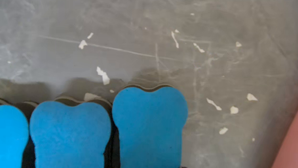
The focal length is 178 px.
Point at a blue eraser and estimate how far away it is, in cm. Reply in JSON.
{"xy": [149, 135], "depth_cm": 8.7}
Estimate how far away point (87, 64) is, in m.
0.106
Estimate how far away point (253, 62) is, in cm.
10.9
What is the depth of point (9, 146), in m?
0.087
